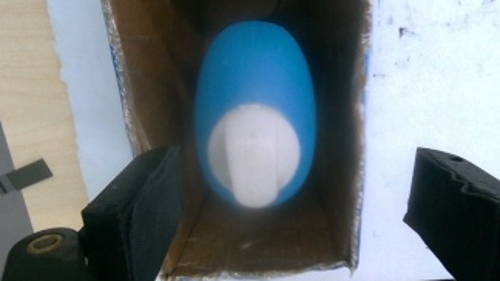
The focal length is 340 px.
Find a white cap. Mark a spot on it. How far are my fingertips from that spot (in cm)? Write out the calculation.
Where the fingertips would meet: at (289, 166), depth ≈ 11.4 cm
White cap: at (252, 139), depth ≈ 11.2 cm
Ahead = object depth − fingertip depth = 11.2 − 11.4 = -0.2 cm
Right of the fingertips ≈ -1.3 cm
Down from the fingertips ≈ -0.9 cm
Straight-line distance = √(ahead² + right² + down²) = √((-0.2)² + (-1.3)² + (-0.9)²) = 1.6 cm
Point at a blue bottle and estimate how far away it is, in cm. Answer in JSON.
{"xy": [255, 101], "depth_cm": 12.7}
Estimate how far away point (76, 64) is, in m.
0.305
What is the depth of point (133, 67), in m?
0.146
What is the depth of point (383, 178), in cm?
32.6
